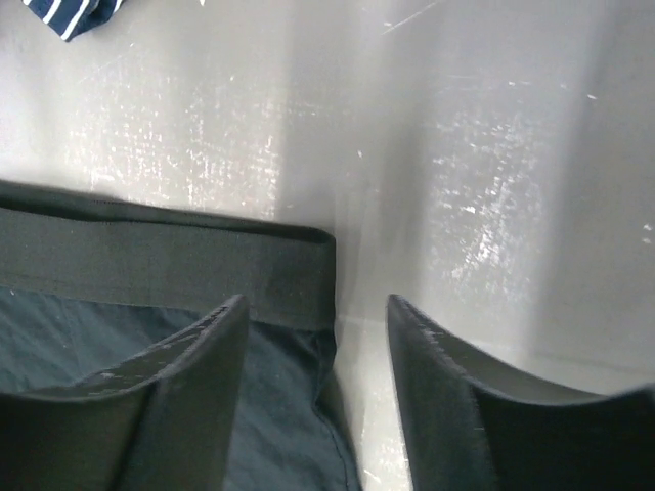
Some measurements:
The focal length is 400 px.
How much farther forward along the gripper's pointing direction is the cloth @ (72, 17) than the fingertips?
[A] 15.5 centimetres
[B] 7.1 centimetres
B

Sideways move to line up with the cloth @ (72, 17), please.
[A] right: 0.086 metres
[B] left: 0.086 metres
B

